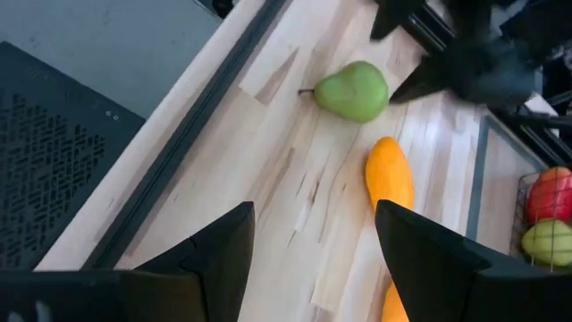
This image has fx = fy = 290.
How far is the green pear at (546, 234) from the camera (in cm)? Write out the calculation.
Real size ≈ 7.2 cm
Edge pixels: (546, 219), (546, 263)
Size in the image = 263 - 219 = 44 px
Depth = focal length × real size / size in the image = 290 × 7.2 / 44 = 47.5 cm
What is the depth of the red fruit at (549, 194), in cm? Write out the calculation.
Real size ≈ 9.0 cm
Edge pixels: (549, 169), (549, 217)
Size in the image = 217 - 169 = 48 px
Depth = focal length × real size / size in the image = 290 × 9.0 / 48 = 54.4 cm
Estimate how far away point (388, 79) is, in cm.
45.8
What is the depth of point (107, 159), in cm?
48.2
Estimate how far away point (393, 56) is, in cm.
47.7
